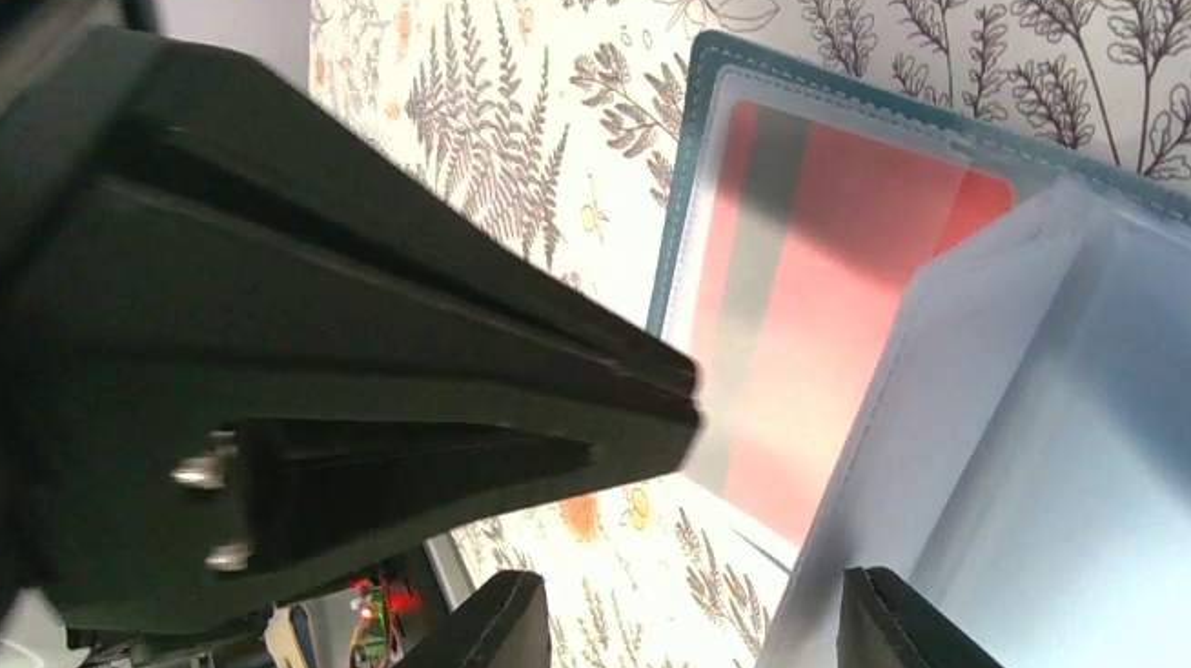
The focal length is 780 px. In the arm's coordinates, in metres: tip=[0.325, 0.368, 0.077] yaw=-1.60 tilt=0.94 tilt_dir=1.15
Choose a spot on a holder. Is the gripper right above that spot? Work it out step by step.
Holder: pixel (685, 161)
Where the gripper would land: (961, 512)
Error right in the image ~ -0.087 m
Error up in the image ~ 0.062 m
Image right, in the arm's axes = (cos(yaw), sin(yaw)) = (cos(-1.60), sin(-1.60)) = (-0.029, -1.000)
Image up, in the arm's axes = (-sin(yaw), cos(yaw)) = (1.000, -0.029)
Move = error right * image right + error up * image up = -0.087 * (-0.029, -1.000) + 0.062 * (1.000, -0.029) = (0.065, 0.085) m
Goal = tip + move = (0.325, 0.368) + (0.065, 0.085) = (0.390, 0.453) m
Length of the move = sqrt(0.065**2 + 0.085**2) = 0.107 m
Lined up (within 0.02 m)? 0.107 >= 0.02, so no
